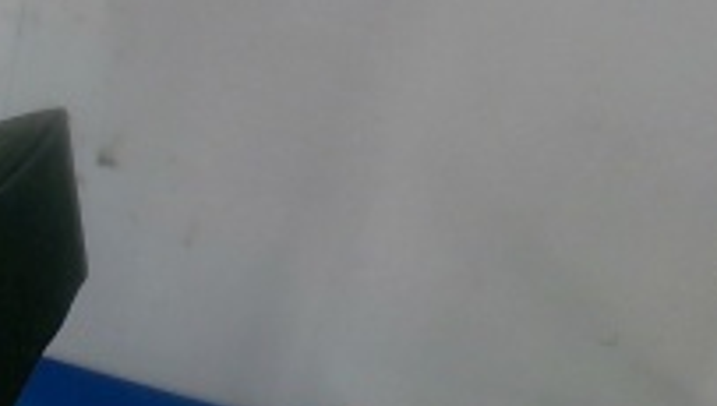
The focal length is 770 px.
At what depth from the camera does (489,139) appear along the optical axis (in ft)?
0.900

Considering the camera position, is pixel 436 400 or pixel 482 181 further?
pixel 436 400

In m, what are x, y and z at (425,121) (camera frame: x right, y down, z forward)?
(0.024, -0.029, 0.273)

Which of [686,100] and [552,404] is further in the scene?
[552,404]

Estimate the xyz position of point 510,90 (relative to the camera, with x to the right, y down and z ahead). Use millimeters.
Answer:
(53, -40, 269)

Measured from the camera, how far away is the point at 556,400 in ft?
0.990

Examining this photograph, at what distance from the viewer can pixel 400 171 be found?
278mm

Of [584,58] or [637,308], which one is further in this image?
[637,308]

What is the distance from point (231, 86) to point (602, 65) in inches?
5.14

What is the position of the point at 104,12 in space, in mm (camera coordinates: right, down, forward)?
(-91, -68, 264)

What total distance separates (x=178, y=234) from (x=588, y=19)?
0.166 meters

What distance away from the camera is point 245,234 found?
286 millimetres

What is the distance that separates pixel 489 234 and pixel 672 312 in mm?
74

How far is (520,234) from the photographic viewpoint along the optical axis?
28.4 centimetres

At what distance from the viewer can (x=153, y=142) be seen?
0.277 m

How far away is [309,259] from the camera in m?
0.288

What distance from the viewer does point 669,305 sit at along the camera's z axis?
0.290 meters

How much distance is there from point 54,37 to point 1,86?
28 millimetres

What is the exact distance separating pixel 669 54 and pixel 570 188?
0.058m

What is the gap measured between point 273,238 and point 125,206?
0.056 meters

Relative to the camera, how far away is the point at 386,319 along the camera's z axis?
29.4 centimetres
